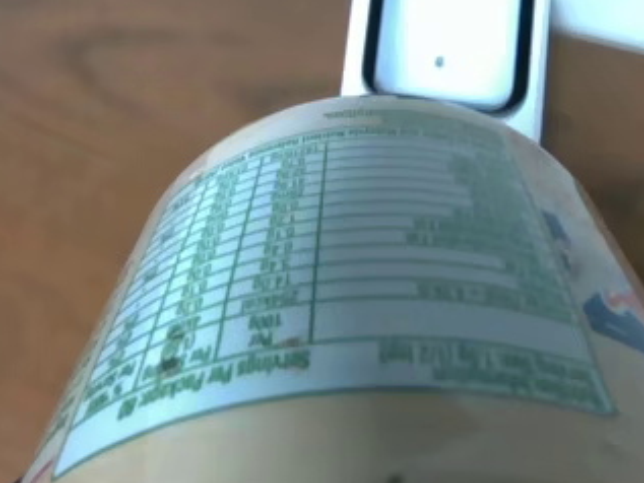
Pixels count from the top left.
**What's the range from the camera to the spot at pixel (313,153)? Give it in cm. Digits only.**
8.4

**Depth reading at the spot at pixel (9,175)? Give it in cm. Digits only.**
34.1

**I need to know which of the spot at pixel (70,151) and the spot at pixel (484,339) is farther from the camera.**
spot at pixel (70,151)

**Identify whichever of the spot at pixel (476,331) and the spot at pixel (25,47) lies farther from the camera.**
spot at pixel (25,47)

